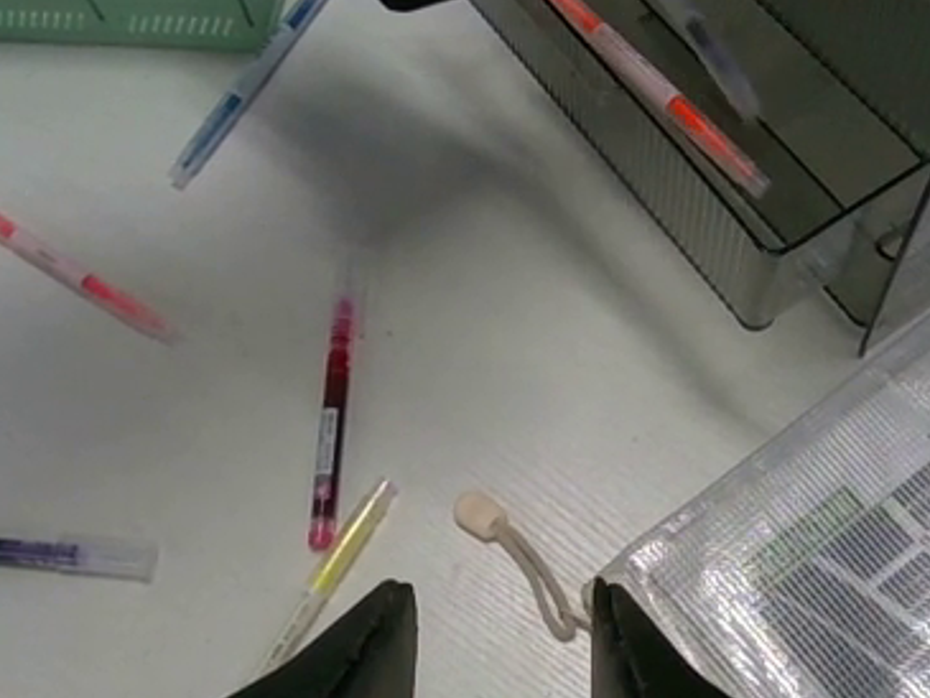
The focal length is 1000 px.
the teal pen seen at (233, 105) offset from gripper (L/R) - left by 14.9cm
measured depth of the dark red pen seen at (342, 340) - 43.2cm
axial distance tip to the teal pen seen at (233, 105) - 37.6cm
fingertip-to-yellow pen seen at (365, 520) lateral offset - left by 6.6cm
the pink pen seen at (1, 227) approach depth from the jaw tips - 31.4cm
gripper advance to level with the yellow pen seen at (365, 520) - 16.3cm
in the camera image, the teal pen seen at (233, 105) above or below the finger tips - above
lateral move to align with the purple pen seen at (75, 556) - left by 18.5cm
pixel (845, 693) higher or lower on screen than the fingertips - lower
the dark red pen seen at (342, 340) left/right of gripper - left
